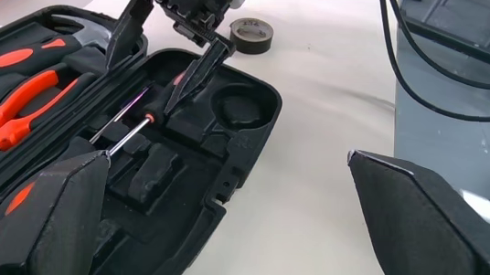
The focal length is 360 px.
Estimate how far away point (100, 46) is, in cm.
36.6
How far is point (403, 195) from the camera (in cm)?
7.8
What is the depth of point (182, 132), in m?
0.300
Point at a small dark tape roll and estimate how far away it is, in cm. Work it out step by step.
Location: (250, 34)
Edges: (230, 36), (272, 36)
Span in the image = 272 - 230 = 42 px
Actual span ≈ 4.9 cm
Depth = focal length * actual span / span in the image = 360 * 4.9 / 42 = 42.0 cm
